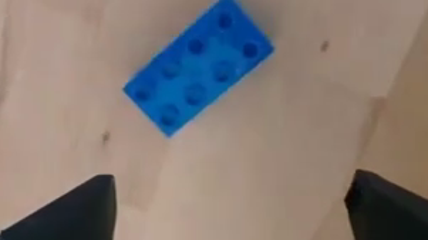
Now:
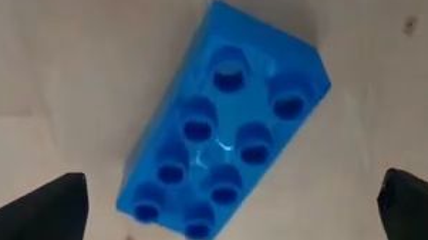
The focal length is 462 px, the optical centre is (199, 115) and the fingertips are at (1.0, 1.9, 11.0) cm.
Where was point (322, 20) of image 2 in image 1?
[280, 25]
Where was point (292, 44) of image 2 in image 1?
[259, 30]
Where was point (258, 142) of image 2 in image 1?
[224, 72]
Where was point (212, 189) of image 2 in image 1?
[188, 93]
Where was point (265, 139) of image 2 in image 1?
[228, 72]
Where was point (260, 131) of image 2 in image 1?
[227, 66]
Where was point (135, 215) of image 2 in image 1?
[133, 96]
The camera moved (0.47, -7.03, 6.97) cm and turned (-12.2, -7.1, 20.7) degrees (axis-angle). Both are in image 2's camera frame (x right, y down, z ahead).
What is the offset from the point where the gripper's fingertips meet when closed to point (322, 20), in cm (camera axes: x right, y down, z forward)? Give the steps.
Match in image 1: (280, 25)
Lens distortion: small
With the camera's turn undone = (280, 25) rotated by (12.2, 7.1, -20.7) degrees = (288, -122)
Parallax in y = -122 - 20 = -142 px
Pixels from centre = -122 - 115 = -237 px
Depth = (focal length · move down - pixels from centre · move ahead) / parallax = (462 · (-7.03) - (-237) · 6.97) / (-142) = (-3247.86 - (-1651.89)) / (-142) = -1595.97 / (-142) = 11.2 cm
Right of the camera = (x - centre x) · depth / focal length = (322 - 199) · 11.2 / 462 = 3.0 cm
Down from the camera = (y - centre y) · depth / focal length = (20 - 115) · 11.2 / 462 = -2.3 cm
Offset = (right, down, depth) - fingertips = (3.0, -2.3, 11.2) - (1.0, 1.9, 11.0) = (2.0, -4.2, 0.2) cm
Would the fingertips close on that exact spot? no
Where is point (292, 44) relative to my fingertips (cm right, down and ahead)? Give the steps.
Match in image 1: (259, 30)
Lens distortion: small
With the camera's turn undone = (259, 30) rotated by (12.2, 7.1, -20.7) degrees = (268, -107)
Parallax in y = -107 - 44 = -151 px
Pixels from centre = -107 - 115 = -222 px
Depth = (focal length · move down - pixels from centre · move ahead) / parallax = (462 · (-7.03) - (-222) · 6.97) / (-151) = (-3247.86 - (-1547.34)) / (-151) = -1700.52 / (-151) = 11.3 cm
Right of the camera = (x - centre x) · depth / focal length = (292 - 199) · 11.3 / 462 = 2.3 cm
Down from the camera = (y - centre y) · depth / focal length = (44 - 115) · 11.3 / 462 = -1.7 cm
Offset = (right, down, depth) - fingertips = (2.3, -1.7, 11.3) - (1.0, 1.9, 11.0) = (1.3, -3.6, 0.3) cm
Would the fingertips close on that exact spot? no
